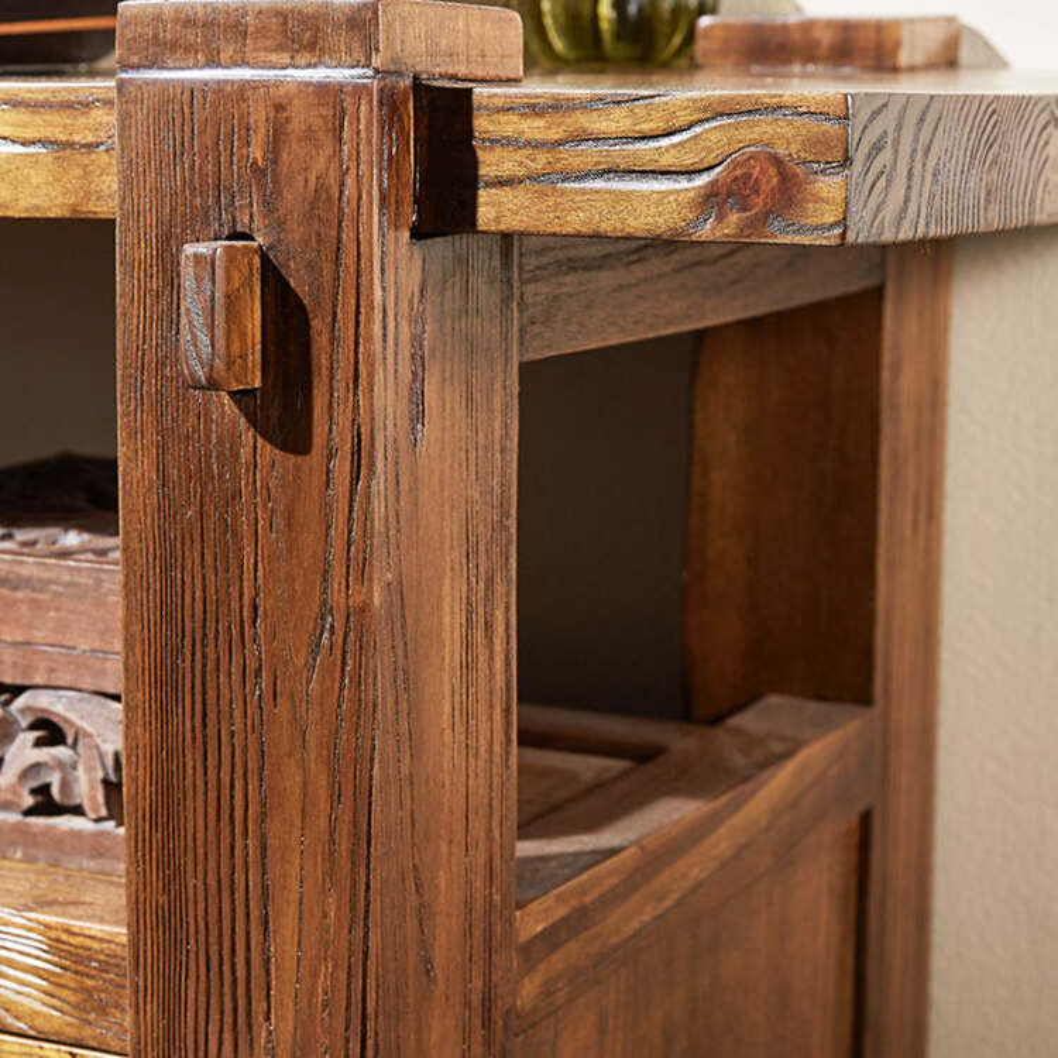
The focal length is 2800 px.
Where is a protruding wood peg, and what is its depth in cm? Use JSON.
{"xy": [222, 315], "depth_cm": 82.2}
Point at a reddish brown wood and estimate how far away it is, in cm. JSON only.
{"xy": [827, 41], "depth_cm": 125.6}
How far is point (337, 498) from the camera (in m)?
0.840
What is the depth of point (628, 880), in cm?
104.4
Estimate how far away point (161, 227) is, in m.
0.852
